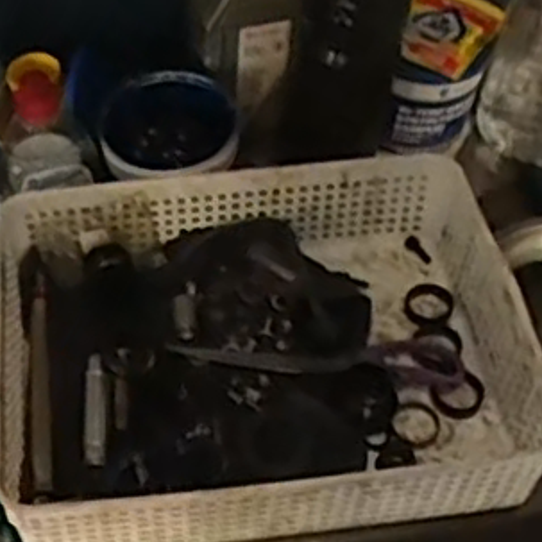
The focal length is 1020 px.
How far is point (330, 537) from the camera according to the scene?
2.068 feet

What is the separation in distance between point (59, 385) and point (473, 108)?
0.42m

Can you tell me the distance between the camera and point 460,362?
71.1cm

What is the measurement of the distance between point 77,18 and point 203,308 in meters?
0.26

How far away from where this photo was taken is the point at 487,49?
2.665 ft

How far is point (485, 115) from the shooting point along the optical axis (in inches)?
34.21

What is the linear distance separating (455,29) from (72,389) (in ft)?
1.35

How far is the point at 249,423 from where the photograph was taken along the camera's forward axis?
66.3 cm

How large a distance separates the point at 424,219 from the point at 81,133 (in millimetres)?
268

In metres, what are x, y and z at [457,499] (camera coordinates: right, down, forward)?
(0.107, 0.132, 0.612)

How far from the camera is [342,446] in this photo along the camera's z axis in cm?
65.7

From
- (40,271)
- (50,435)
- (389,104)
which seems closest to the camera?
(50,435)

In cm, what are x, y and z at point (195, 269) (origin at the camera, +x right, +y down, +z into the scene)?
(-5.5, -0.1, 74.7)

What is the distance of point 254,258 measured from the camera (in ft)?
2.47

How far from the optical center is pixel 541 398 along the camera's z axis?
62.6 centimetres

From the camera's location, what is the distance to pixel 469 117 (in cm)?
86.5

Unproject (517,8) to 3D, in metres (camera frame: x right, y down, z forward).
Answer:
(0.183, -0.197, 0.771)

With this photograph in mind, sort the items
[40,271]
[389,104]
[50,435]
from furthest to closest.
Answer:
[389,104]
[40,271]
[50,435]

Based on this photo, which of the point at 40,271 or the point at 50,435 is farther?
the point at 40,271

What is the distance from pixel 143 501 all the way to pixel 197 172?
253mm

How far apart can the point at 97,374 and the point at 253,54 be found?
27.8cm

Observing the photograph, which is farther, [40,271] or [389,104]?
[389,104]

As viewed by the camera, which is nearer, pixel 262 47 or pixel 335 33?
pixel 335 33
